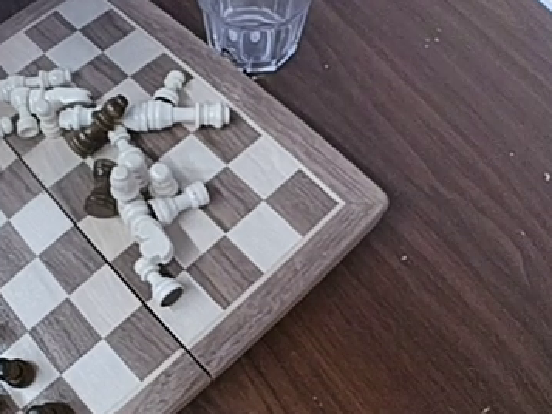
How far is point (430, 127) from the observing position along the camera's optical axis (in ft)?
1.179

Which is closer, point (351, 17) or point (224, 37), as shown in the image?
point (224, 37)

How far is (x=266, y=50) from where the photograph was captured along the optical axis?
0.339 m

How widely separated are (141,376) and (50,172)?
0.133 meters

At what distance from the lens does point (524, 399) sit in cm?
28.8

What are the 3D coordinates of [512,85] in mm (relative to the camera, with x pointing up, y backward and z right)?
(95, -385, 190)

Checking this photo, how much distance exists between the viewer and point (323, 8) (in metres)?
0.397

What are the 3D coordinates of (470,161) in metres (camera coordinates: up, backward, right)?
(0.031, -0.351, 0.137)

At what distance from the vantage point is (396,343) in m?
0.296

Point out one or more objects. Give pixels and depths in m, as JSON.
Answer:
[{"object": "desk", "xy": [506, 300], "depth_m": 0.312}]

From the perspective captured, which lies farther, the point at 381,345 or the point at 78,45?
the point at 78,45

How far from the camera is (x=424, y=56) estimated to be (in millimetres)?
386

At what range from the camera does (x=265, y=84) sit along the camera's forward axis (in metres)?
0.361

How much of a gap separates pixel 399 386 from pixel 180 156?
18.5 cm

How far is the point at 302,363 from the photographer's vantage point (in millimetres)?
286

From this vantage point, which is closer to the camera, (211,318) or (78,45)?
(211,318)

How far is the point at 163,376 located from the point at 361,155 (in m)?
0.188

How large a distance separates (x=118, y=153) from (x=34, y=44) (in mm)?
124
